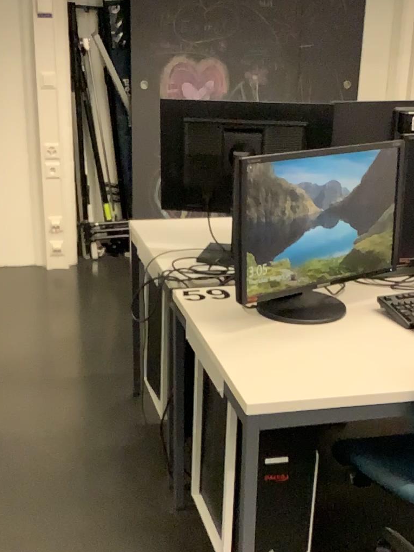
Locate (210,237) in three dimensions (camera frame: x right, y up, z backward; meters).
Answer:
(0.01, 0.13, -3.07)

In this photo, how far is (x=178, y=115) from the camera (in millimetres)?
2833

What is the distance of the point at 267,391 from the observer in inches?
73.9

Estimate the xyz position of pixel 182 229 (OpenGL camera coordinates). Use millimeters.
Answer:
(-89, 164, -3097)

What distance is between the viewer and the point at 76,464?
117 inches

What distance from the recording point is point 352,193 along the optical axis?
2.32 m

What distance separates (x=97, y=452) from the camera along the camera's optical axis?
306 centimetres

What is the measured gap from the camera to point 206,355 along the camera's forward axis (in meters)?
2.08

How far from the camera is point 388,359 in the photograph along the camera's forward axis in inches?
80.5

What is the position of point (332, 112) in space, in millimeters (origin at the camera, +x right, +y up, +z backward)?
(387, 506, -2726)

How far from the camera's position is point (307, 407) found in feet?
6.04

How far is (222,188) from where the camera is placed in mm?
2865
